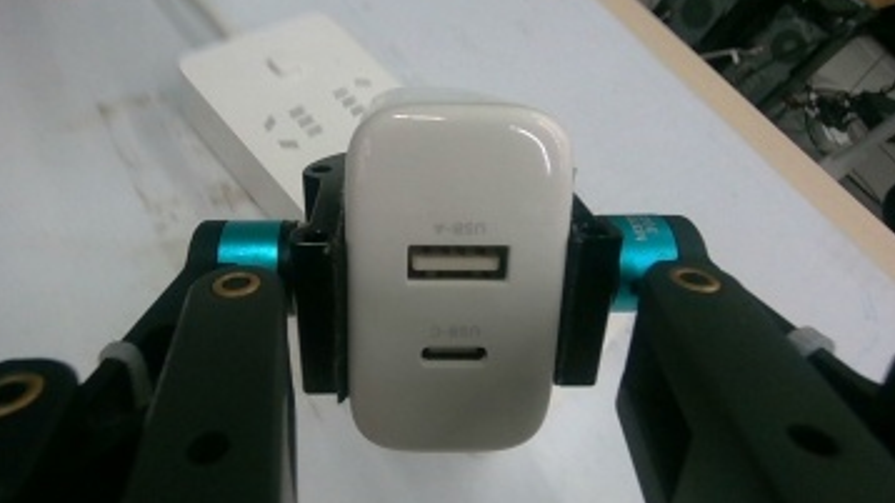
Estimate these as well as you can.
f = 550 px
**Shove the small white plug adapter at pixel (x=458, y=161) away from the power strip at pixel (x=286, y=83): does it go left or right in this picture?**
Right.

**On a mirror-reversed display of this view, which side of the small white plug adapter at pixel (x=458, y=161) would the power strip at pixel (x=286, y=83) show up on, left or right?**
Right.

**By the rule that equal-sized things look smaller with distance, which of two equal-sized objects at these positions would seem largest, the power strip at pixel (x=286, y=83) or the small white plug adapter at pixel (x=458, y=161)?**
The small white plug adapter.

